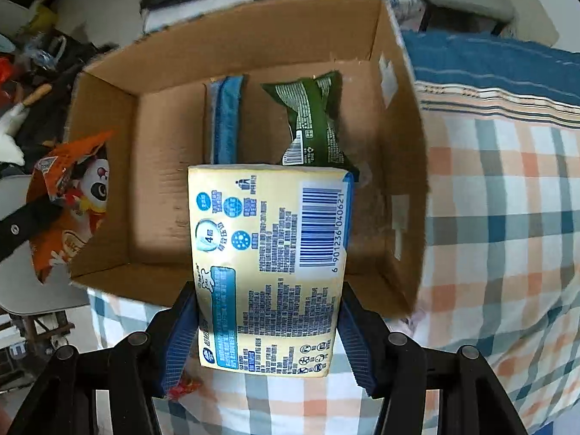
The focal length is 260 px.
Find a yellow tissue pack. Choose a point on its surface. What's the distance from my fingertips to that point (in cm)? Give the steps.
Where the fingertips would meet: pixel (268, 291), depth ≈ 12.9 cm
Yellow tissue pack: pixel (269, 254), depth ≈ 9.5 cm
Forward = object depth - fingertip depth = 9.5 - 12.9 = -3.4 cm
Right of the fingertips ≈ 0.0 cm
Down from the fingertips ≈ -2.4 cm
Straight-line distance = sqrt(forward^2 + right^2 + down^2) = sqrt((-3.4)^2 + 0.0^2 + (-2.4)^2) = 4.2 cm
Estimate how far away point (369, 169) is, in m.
0.24
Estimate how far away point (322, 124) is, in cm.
20.4
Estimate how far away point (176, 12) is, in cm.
64.2
